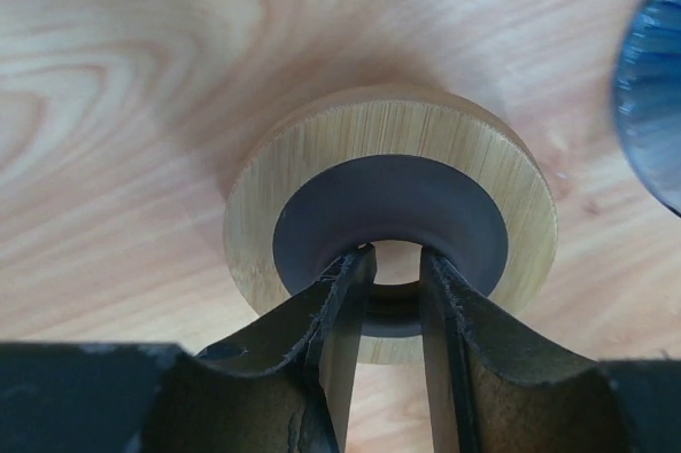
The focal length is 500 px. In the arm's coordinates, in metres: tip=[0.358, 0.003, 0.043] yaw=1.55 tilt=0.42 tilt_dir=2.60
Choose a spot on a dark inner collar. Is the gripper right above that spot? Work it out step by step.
Dark inner collar: pixel (392, 197)
Going straight down, the gripper lands at: (387, 253)
Error right in the picture ~ 0.000 m
Error up in the picture ~ 0.023 m
Picture right, in the arm's axes = (cos(yaw), sin(yaw)) = (cos(1.55), sin(1.55)) = (0.021, 1.000)
Picture up, in the arm's axes = (-sin(yaw), cos(yaw)) = (-1.000, 0.021)
Move = error right * picture right + error up * picture up = 0.000 * (0.021, 1.000) + 0.023 * (-1.000, 0.021) = (-0.023, 0.000) m
Target = tip + move = (0.358, 0.003) + (-0.023, 0.000) = (0.335, 0.003) m
Distance to move = sqrt((-0.023)**2 + 0.000**2) = 0.023 m
Lined up (within 0.02 m)? 0.023 >= 0.02, so no
